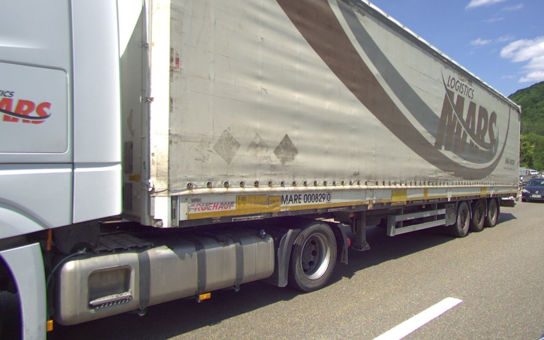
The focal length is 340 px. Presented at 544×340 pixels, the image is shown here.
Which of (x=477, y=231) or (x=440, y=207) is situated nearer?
(x=440, y=207)

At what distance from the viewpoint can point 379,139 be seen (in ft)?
17.8

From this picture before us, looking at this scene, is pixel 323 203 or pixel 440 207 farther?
pixel 440 207

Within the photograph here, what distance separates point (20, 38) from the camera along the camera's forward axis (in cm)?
236

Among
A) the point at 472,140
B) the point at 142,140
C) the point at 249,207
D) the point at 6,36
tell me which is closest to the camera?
the point at 6,36

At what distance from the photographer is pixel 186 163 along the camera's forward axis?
3.09 m

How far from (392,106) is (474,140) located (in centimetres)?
430

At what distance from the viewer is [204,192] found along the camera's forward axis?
3223mm

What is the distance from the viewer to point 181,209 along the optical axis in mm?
3081

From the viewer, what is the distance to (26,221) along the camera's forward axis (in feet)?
7.62

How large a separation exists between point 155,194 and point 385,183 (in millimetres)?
3724

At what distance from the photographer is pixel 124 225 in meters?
4.41

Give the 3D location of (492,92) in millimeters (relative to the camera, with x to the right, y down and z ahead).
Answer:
(6223, -2101, 9626)

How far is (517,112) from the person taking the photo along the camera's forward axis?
1165 cm

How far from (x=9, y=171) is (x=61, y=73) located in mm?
770

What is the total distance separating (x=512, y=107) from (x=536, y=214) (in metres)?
4.75

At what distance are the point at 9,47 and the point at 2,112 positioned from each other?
1.41 ft

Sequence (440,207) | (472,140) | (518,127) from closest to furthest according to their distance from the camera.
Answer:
1. (440,207)
2. (472,140)
3. (518,127)

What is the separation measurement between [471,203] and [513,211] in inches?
286

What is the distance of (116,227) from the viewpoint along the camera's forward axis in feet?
14.9

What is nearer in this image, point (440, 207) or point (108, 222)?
point (108, 222)

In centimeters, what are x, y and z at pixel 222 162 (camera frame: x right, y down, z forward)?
(-49, -7, 339)

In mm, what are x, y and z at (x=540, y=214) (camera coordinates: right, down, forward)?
(10370, 1667, 13156)
